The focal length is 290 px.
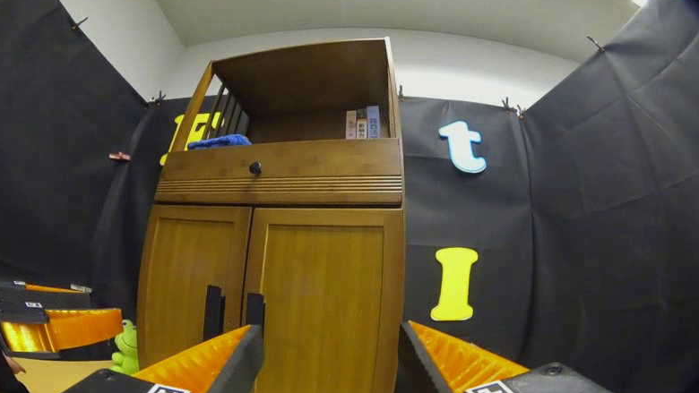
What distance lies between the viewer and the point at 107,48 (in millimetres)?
1211

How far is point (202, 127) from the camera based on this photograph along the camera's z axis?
3.821 feet

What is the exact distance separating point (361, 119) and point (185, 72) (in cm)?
209.8

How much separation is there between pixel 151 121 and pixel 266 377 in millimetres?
1450

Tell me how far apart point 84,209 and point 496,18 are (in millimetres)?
3115

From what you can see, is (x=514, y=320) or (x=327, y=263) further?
(x=514, y=320)

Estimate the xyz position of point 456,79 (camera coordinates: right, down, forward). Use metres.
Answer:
(0.775, -0.937, 1.796)

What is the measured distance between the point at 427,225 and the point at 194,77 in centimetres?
221.3

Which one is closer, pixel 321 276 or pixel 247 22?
pixel 321 276

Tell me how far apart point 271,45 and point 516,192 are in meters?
2.21

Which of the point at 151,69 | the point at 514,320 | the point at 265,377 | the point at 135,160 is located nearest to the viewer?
the point at 265,377

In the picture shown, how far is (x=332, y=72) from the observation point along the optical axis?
0.89 metres

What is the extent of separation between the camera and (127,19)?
129.8cm

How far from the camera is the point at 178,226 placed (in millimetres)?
546

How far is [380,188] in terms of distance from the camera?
52.0cm

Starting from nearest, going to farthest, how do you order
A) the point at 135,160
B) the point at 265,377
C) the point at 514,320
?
the point at 265,377 < the point at 514,320 < the point at 135,160

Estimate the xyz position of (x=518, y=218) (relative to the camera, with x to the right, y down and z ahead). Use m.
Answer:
(0.693, 0.104, 1.033)

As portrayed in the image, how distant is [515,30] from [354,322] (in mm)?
2802

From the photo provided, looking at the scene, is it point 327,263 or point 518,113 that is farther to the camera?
point 518,113

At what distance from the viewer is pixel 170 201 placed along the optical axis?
1.870ft

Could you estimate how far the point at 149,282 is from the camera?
500 millimetres

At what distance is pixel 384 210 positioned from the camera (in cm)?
50.1

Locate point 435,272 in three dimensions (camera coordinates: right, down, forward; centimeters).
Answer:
(32.2, 31.7, 99.9)
